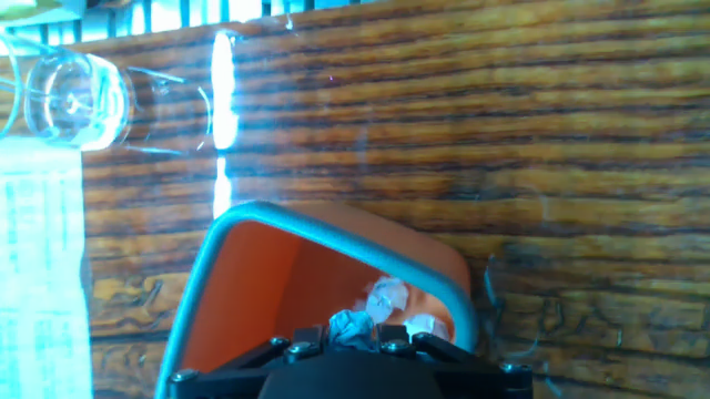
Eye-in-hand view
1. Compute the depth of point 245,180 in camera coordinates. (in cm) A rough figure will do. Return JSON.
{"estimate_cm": 44}
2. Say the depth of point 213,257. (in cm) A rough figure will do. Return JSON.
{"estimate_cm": 29}
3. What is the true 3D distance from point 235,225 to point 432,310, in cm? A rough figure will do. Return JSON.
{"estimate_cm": 18}
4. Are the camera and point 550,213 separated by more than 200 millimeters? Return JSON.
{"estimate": true}
